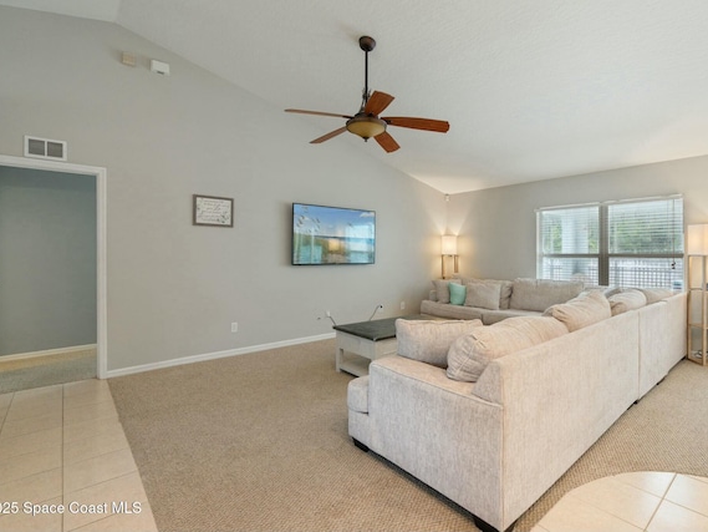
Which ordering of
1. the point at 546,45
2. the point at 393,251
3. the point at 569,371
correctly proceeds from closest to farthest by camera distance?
the point at 569,371, the point at 546,45, the point at 393,251

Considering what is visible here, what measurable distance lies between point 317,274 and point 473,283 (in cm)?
253

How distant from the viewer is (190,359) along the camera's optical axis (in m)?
4.23

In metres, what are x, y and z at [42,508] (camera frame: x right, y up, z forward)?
(-1.53, -1.20, 1.82)

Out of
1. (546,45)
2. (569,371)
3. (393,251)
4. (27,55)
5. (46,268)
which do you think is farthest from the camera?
(393,251)

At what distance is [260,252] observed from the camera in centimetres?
472

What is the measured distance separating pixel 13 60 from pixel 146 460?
3663 millimetres

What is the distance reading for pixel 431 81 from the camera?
11.6ft

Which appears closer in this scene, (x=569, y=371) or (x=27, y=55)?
(x=569, y=371)

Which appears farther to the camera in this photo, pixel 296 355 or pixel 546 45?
pixel 296 355

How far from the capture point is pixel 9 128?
10.8 feet

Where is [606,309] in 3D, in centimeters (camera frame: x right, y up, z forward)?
(187, -32, 252)

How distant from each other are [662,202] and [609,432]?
3.62m

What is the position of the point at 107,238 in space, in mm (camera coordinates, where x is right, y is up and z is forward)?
(-2494, 279, 3722)

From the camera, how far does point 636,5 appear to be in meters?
2.27

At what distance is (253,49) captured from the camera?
372cm

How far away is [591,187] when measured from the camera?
199 inches

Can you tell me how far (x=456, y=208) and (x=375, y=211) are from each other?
6.44 ft

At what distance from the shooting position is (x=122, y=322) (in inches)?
151

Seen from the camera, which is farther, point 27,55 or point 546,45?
point 27,55

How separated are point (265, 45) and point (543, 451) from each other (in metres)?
4.10

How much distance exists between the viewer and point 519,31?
270cm

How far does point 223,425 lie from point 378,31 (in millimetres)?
3417
